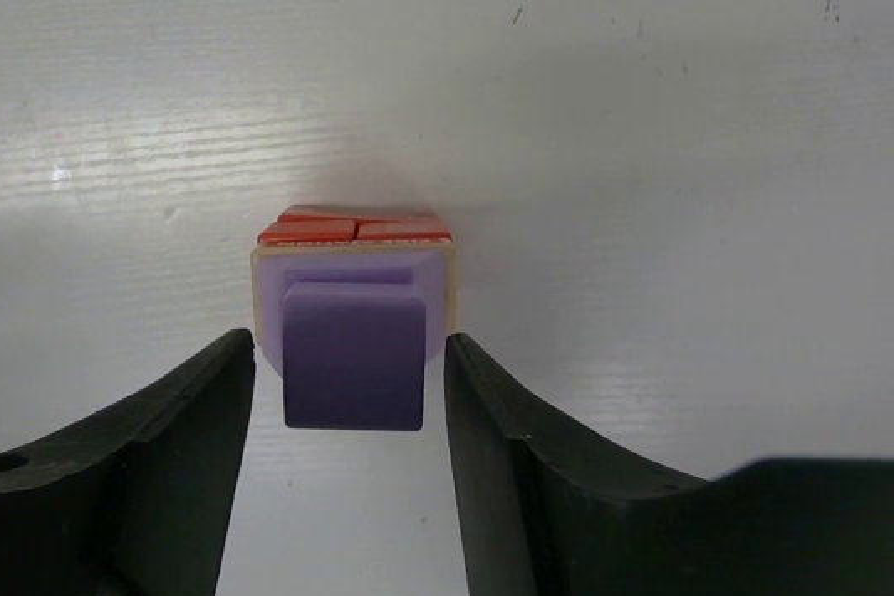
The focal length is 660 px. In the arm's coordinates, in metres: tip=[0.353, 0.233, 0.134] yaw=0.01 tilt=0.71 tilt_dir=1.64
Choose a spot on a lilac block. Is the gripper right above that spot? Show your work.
Lilac block: at (351, 334)
Spot straight below the gripper: (346, 348)
Error right in the image ≈ 0.002 m
Error up in the image ≈ 0.005 m
Image right, in the arm's axes = (cos(yaw), sin(yaw)) = (cos(0.01), sin(0.01)) = (1.000, 0.010)
Image up, in the arm's axes = (-sin(yaw), cos(yaw)) = (-0.010, 1.000)
Move = error right × image right + error up × image up = 0.002 × (1.000, 0.010) + 0.005 × (-0.010, 1.000) = (0.002, 0.005) m
Target = tip + move = (0.353, 0.233) + (0.002, 0.005) = (0.355, 0.238) m
Length of the move = √(0.002² + 0.005²) = 0.005 m
Lined up (within 0.02 m)? 0.005 < 0.02, so yes
